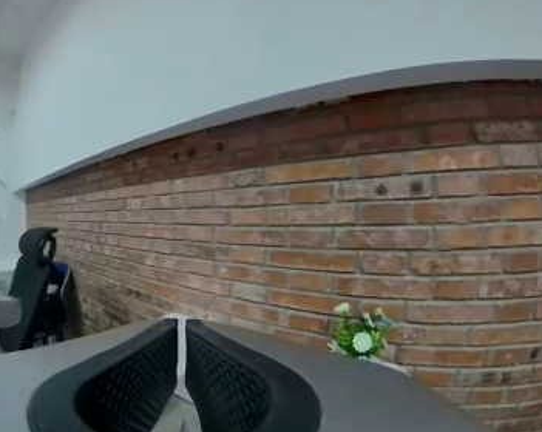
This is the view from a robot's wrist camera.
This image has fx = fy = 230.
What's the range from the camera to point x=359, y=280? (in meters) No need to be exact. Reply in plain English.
The distance from the camera to point x=359, y=280 is 0.62 m.
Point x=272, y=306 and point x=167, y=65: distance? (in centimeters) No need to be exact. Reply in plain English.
Taking depth into account, point x=272, y=306 and point x=167, y=65 are 82 cm apart.
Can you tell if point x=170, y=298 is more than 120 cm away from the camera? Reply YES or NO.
NO.
